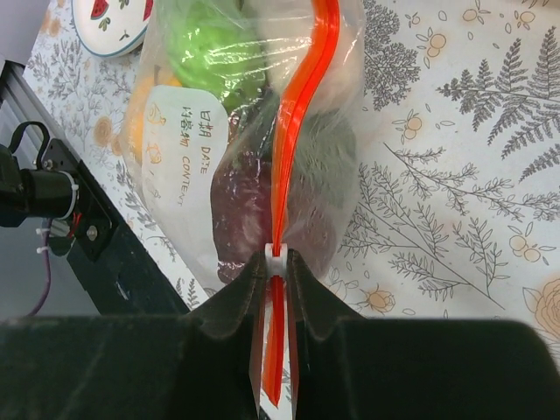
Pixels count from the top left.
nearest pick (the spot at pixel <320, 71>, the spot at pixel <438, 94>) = spot at pixel <320, 71>
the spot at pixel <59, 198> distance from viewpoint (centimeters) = 43.5
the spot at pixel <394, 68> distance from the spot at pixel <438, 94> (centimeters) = 4.0
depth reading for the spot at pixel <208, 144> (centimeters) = 15.7
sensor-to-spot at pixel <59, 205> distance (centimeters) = 43.8
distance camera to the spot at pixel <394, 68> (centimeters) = 25.9
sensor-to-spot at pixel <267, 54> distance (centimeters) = 15.0
